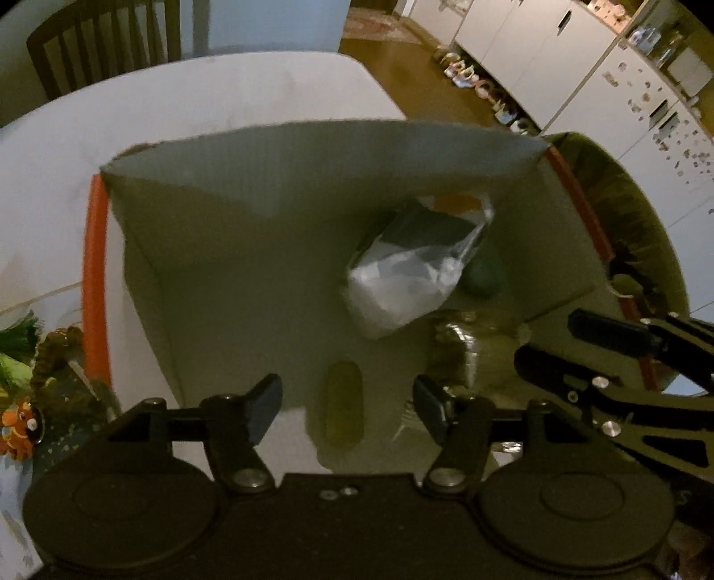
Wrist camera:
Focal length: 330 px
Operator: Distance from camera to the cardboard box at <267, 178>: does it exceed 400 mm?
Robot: No
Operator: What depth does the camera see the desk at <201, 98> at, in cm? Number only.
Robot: 27.0
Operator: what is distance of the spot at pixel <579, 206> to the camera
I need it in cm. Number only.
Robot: 19.3
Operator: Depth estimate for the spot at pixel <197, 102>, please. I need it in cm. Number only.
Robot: 26.6
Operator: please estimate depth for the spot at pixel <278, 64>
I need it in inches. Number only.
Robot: 12.2
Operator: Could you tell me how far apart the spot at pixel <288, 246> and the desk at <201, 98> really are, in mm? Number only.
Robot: 210
